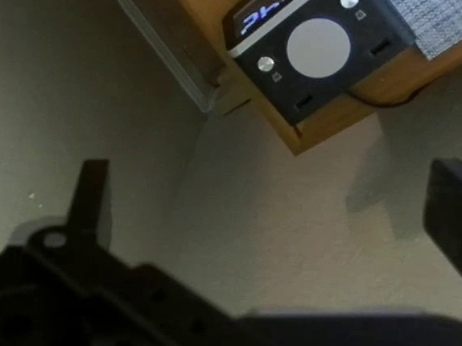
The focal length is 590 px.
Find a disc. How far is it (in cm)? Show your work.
Pixel: (317, 48)
Opposite edges: (286, 48), (350, 48)
Apparent size = 350 − 286 = 64 px
Real size ≈ 4.0 cm
Depth = focal length × real size ÷ apparent size = 590 × 4.0 ÷ 64 = 36.9 cm
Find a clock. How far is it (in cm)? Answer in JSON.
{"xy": [308, 90], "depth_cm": 39.0}
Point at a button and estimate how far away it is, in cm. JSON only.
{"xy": [266, 63], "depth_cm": 38.8}
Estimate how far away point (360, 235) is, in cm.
48.1
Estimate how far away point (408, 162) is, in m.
0.51
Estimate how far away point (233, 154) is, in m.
0.77
